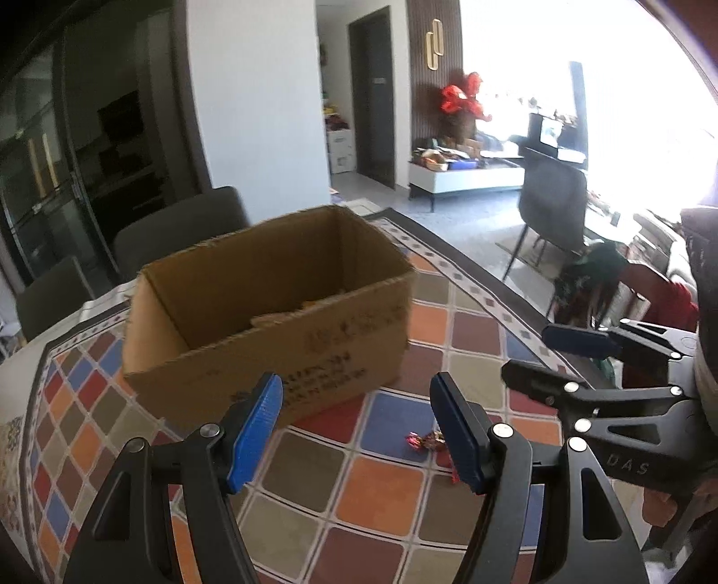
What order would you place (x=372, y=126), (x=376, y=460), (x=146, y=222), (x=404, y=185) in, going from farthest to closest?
(x=372, y=126)
(x=404, y=185)
(x=146, y=222)
(x=376, y=460)

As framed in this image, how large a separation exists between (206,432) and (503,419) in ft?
0.927

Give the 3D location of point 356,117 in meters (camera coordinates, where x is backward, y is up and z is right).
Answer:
(-2.848, 2.321, 0.015)

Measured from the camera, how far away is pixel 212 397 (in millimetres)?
179

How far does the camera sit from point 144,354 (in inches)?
6.88

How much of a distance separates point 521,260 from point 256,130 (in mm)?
1838

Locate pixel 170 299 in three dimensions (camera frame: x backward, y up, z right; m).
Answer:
(-0.257, 0.007, -0.206)

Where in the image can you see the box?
(269,315)

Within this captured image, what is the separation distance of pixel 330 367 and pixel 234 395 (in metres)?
0.080

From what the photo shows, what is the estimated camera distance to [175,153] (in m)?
1.032

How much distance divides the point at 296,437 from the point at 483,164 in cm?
282.4

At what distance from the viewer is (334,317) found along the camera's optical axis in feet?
0.597

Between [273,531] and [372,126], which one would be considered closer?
[273,531]

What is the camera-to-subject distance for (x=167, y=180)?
3.764 feet

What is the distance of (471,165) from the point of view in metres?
2.115

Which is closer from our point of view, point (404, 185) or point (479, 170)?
point (479, 170)

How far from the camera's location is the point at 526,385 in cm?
11.8

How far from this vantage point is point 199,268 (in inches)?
10.07
